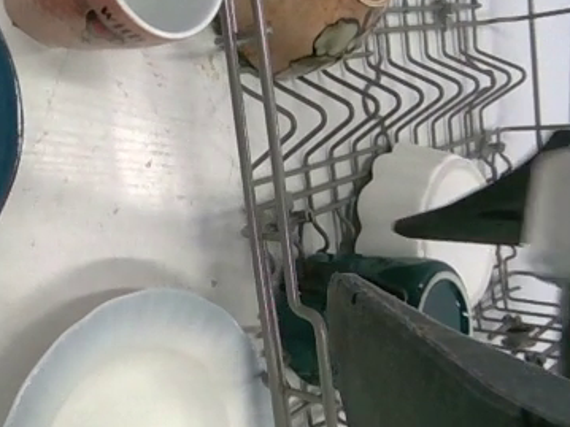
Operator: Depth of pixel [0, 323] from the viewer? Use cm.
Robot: That's 30.1 centimetres.
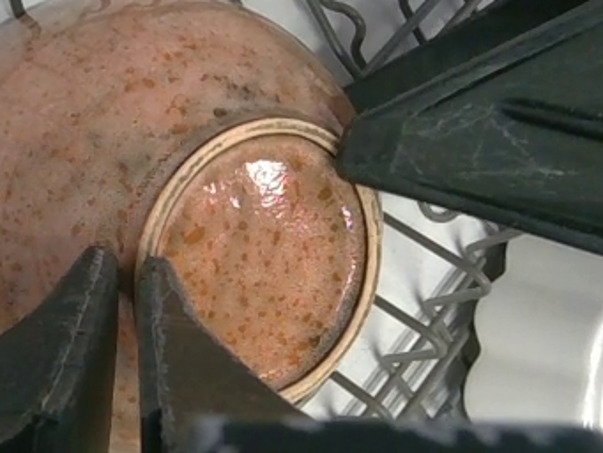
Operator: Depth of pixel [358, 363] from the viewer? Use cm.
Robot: That's 29.3 centimetres.
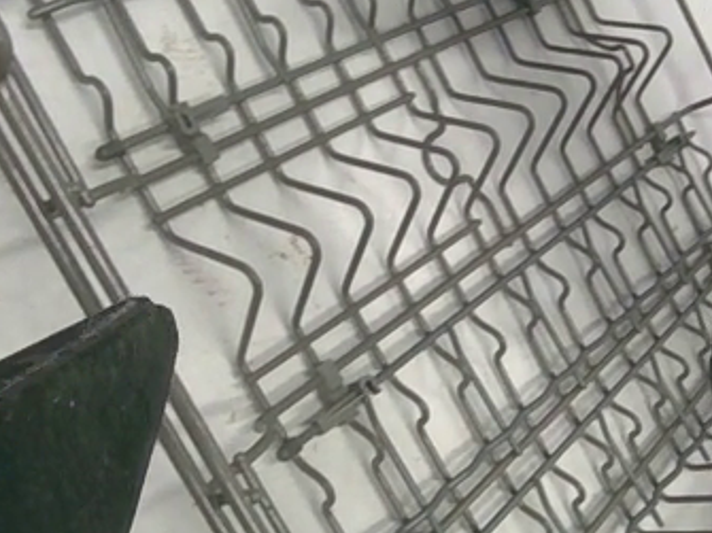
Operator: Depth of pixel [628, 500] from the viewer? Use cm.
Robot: That's 47.4 centimetres.
